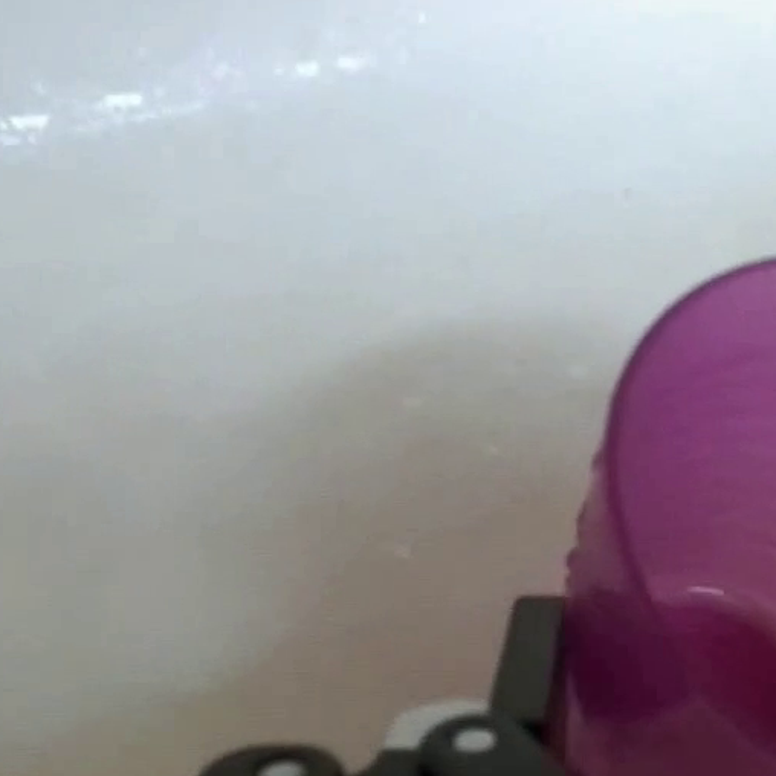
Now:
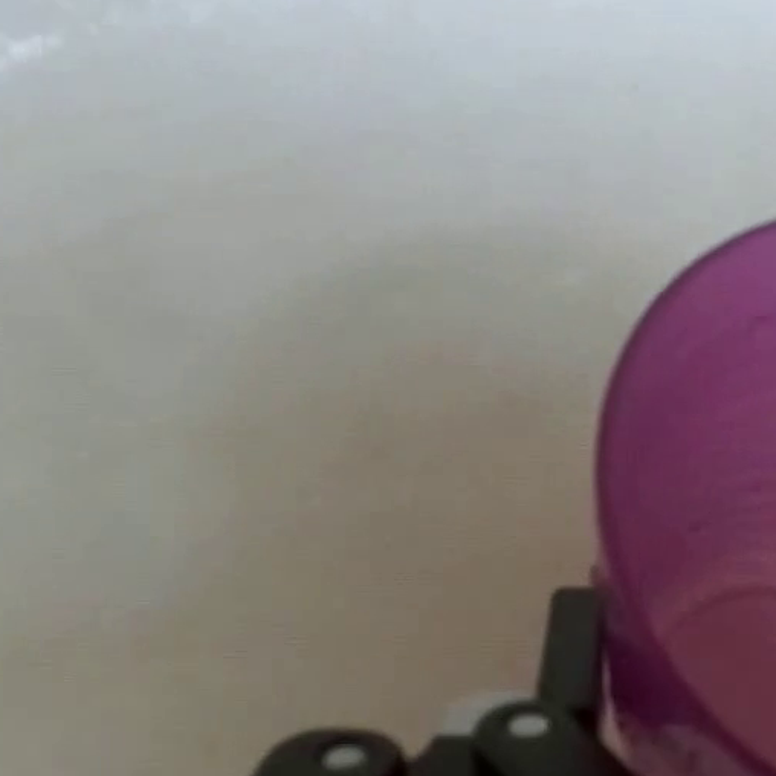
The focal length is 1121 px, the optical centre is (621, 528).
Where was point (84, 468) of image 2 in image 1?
[67, 572]
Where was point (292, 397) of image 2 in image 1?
[296, 493]
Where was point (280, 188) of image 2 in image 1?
[275, 281]
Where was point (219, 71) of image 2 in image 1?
[207, 166]
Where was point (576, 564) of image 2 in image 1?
hidden
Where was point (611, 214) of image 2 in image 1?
[613, 308]
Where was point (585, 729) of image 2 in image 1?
on the gripper
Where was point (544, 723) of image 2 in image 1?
on the gripper
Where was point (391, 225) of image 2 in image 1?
[393, 318]
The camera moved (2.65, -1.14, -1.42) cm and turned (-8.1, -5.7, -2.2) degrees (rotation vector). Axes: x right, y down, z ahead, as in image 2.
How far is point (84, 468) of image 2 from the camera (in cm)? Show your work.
In image 1: (67, 572)
Lens distortion: small
With the camera's turn undone = (67, 572) rotated by (8.1, 5.7, 2.2) degrees = (199, 396)
Disparity in x = 199 - 84 = 115 px
Pixels from centre = 199 - 621 = -422 px
Depth = (focal length * move right - pixels from centre * move ahead) / disparity = (1121 * 2.65 - (-422) * (-1.42)) / 115 = (2970.65 - 599.24) / 115 = 2371.41 / 115 = 20.6 cm
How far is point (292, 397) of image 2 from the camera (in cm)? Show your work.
In image 1: (296, 493)
Lens distortion: small
With the camera's turn undone = (296, 493) rotated by (8.1, 5.7, 2.2) degrees = (415, 325)
Disparity in x = 415 - 292 = 123 px
Pixels from centre = 415 - 621 = -206 px
Depth = (focal length * move right - pixels from centre * move ahead) / disparity = (1121 * 2.65 - (-206) * (-1.42)) / 123 = (2970.65 - 292.52) / 123 = 2678.13 / 123 = 21.8 cm
